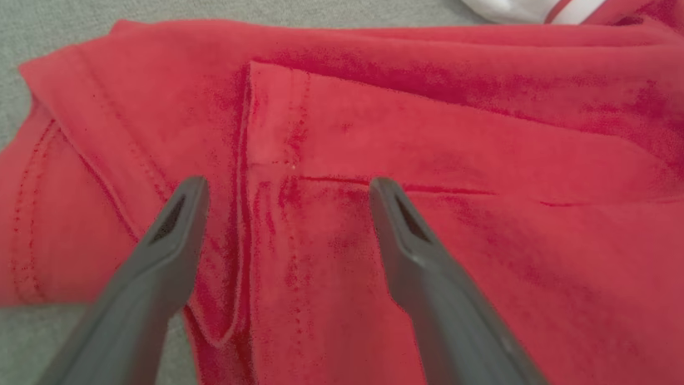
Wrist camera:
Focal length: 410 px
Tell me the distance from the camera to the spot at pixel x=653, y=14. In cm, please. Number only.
18.1
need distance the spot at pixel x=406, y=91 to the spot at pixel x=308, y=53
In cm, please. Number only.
3.6
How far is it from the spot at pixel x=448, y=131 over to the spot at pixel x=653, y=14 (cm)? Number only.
11.7
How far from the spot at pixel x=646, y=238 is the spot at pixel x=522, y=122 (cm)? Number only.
5.4
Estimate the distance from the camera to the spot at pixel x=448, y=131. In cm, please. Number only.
13.9
